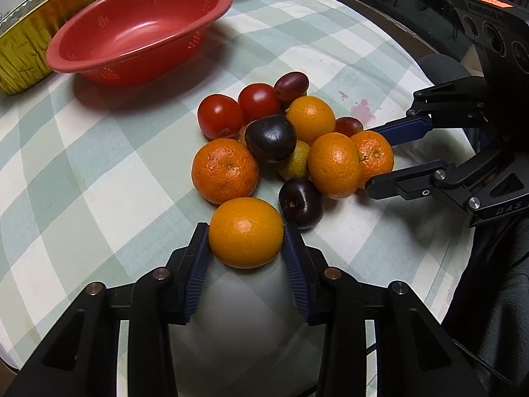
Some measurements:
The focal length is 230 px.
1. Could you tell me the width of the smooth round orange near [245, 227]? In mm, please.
I'd say 36mm.
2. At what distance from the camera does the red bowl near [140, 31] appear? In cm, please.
Estimated at 22.7cm.
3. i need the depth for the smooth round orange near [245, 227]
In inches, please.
4.0in.
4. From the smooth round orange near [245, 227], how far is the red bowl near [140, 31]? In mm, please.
Estimated: 270mm.
